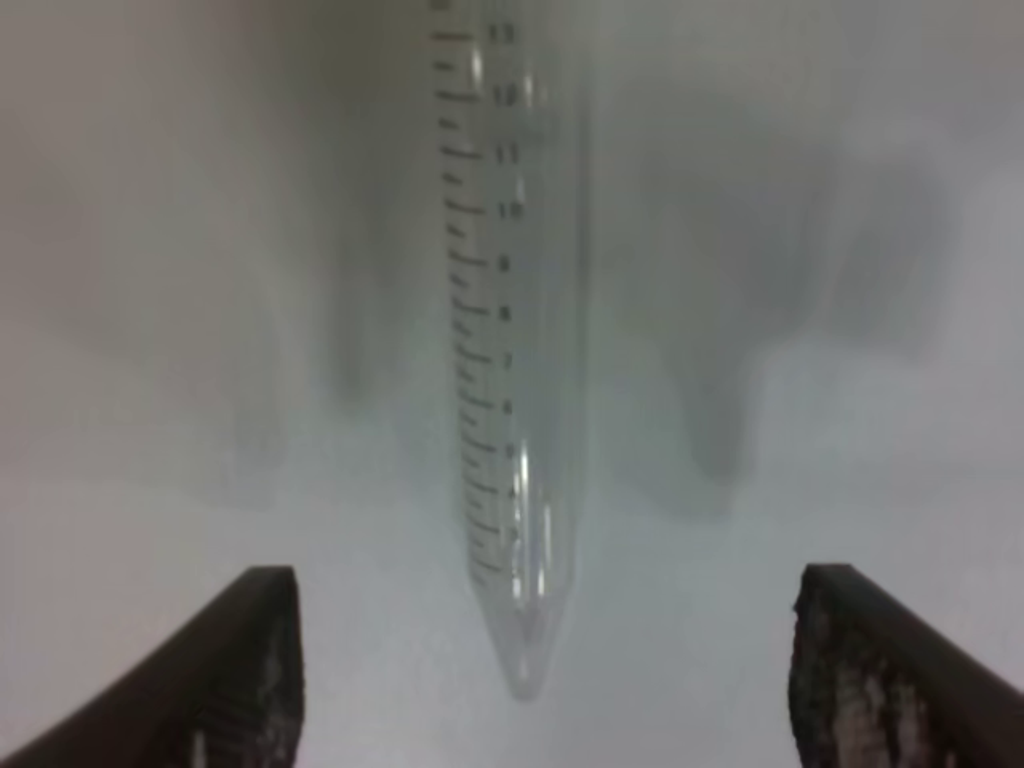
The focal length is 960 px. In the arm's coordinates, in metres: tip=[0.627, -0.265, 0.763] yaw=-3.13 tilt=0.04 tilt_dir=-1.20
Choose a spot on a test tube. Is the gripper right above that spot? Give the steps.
Test tube: pixel (516, 368)
Spot straight below the gripper: (539, 492)
Offset right in the image ≈ -0.004 m
Offset up in the image ≈ 0.022 m
Image right, in the arm's axes = (cos(yaw), sin(yaw)) = (cos(-3.13), sin(-3.13)) = (-1.000, -0.012)
Image up, in the arm's axes = (-sin(yaw), cos(yaw)) = (0.012, -1.000)
Move = offset right × image right + offset up × image up = -0.004 × (-1.000, -0.012) + 0.022 × (0.012, -1.000) = (0.004, -0.022) m
Goal = tip + move = (0.627, -0.265) + (0.004, -0.022) = (0.631, -0.287) m
Distance to move = √(0.004² + (-0.022)²) = 0.022 m
Lined up (within 0.02 m)? 0.022 ≥ 0.02, so no
